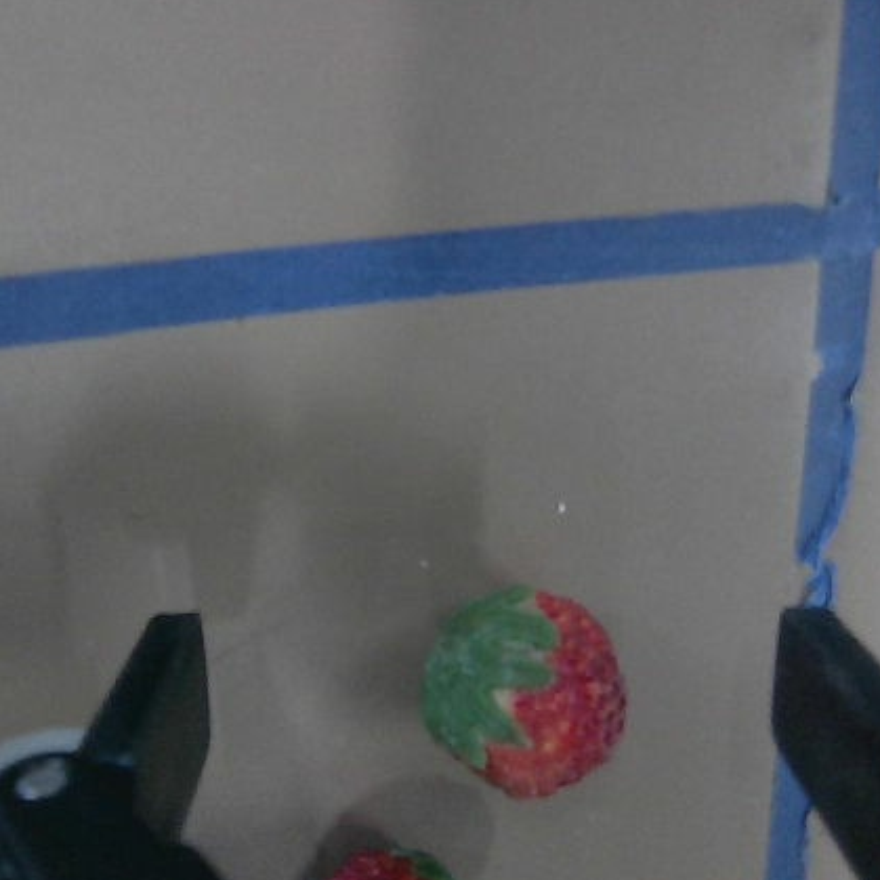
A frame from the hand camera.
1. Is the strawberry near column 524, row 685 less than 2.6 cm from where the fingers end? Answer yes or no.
Yes.
